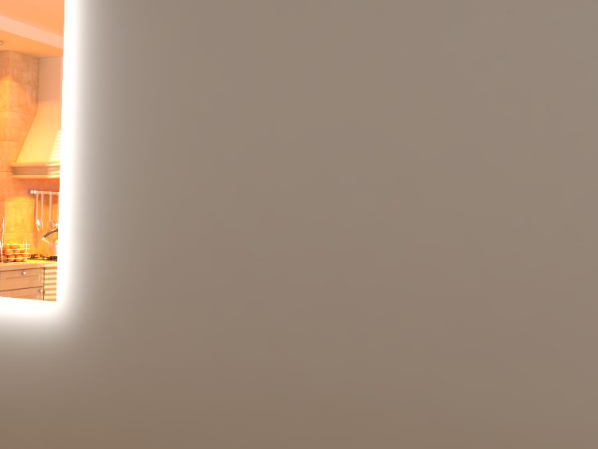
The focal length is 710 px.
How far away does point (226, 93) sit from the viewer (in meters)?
2.51

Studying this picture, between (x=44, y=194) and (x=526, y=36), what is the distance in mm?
4954

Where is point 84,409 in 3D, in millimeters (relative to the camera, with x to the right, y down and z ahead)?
(-839, 722, 2766)

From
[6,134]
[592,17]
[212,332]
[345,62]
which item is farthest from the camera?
[6,134]

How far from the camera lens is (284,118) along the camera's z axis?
95.0 inches

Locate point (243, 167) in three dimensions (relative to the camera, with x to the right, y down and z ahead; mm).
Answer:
(-195, -201, 2478)

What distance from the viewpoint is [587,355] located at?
2037mm

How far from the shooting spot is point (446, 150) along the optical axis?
2191 mm

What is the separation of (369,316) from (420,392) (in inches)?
10.9

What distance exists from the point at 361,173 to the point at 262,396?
2.75 ft

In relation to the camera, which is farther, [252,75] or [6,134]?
[6,134]

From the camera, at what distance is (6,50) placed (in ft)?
18.7

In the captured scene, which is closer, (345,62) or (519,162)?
(519,162)

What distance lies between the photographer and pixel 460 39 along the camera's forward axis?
2171 millimetres

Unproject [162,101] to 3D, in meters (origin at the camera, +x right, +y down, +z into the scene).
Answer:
(-0.51, -0.46, 2.62)

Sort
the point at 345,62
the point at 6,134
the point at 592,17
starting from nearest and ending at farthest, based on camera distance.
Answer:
the point at 592,17
the point at 345,62
the point at 6,134

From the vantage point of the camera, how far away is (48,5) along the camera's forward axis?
4.75 m

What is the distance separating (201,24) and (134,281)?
0.99 metres

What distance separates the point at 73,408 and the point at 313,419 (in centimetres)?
103

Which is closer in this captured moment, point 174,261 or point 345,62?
point 345,62

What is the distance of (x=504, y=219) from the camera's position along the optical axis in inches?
83.6

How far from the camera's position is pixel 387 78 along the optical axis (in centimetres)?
226

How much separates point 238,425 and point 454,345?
0.82m
